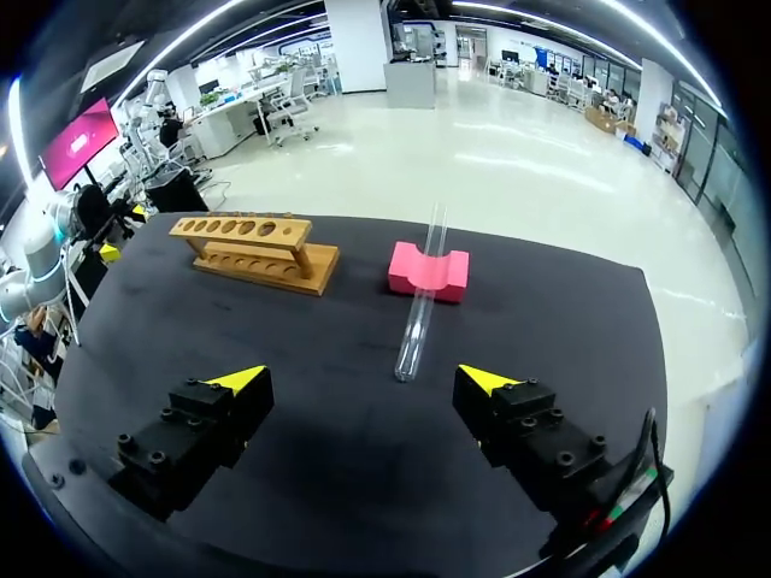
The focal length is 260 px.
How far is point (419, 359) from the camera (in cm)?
23.1
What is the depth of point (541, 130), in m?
2.46
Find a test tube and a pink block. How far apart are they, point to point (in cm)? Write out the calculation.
Test tube: at (418, 319), depth ≈ 24.7 cm
Pink block: at (413, 271), depth ≈ 26.0 cm
Difference across the image ≈ 4.8 cm
Depth difference = 26.0 − 24.7 = 1.3 cm
Distance = √(difference across the image² + depth difference²) = √(4.8² + 1.3²) = 5.0 cm
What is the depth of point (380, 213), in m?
1.61
